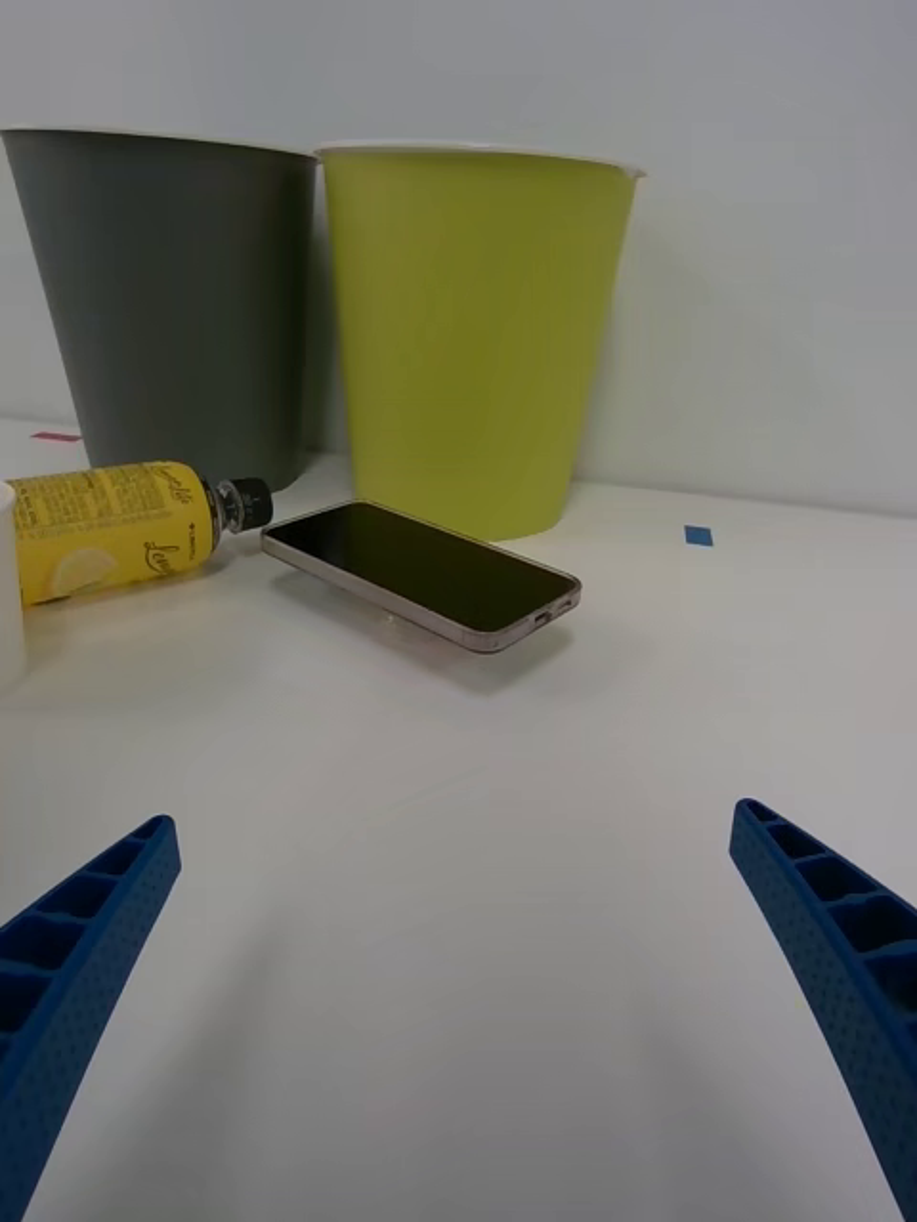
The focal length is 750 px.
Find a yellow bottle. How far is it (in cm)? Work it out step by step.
Pixel: (113, 531)
Opposite edges: (134, 464), (151, 582)
Apparent size = √((151 - 134)² + (582 - 464)²) = 119 px
True size ≈ 6.5 cm
Distance = focal length × true size / apparent size = 750 × 6.5 / 119 = 41.0 cm
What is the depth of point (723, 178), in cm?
52.9
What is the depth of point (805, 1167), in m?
0.175
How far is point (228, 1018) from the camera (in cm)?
19.9
